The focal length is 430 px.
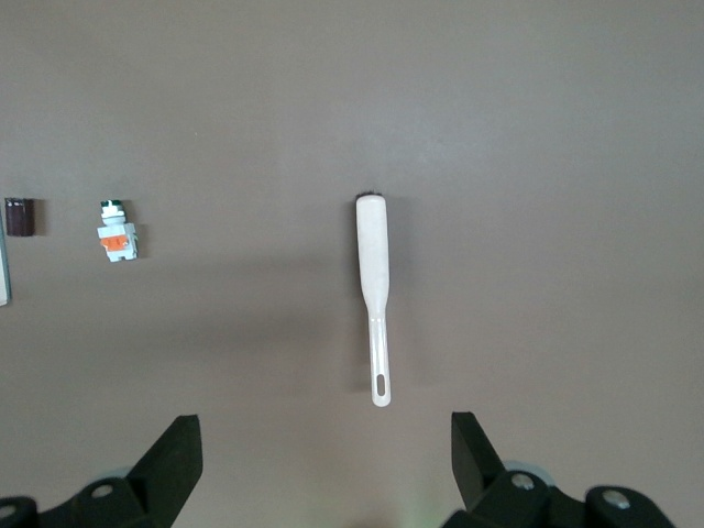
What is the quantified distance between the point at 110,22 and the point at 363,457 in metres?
0.712

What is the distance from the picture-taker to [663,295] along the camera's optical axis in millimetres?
621

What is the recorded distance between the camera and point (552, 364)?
64.1 centimetres

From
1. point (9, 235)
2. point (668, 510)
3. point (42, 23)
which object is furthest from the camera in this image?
point (668, 510)

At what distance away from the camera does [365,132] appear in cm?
57.5

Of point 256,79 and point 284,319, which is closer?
point 256,79

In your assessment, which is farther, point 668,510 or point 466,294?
point 668,510

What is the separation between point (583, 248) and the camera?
23.91 inches

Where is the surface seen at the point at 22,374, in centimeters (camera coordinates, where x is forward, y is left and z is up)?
(63.8, 50.3, -16.5)

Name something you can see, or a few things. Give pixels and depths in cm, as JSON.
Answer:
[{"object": "block", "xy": [20, 215], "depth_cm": 57.2}, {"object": "component", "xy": [114, 237], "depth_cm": 57.3}]

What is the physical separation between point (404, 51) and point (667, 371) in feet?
2.007

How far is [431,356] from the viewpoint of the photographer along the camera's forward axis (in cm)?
64.0

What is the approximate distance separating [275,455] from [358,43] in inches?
24.23

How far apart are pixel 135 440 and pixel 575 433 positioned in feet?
2.265

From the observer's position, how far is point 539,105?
56.9cm

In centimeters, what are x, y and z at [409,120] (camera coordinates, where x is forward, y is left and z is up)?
(57.2, -7.4, 19.6)

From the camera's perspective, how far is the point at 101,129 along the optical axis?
0.572 metres

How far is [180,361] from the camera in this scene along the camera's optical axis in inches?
25.09
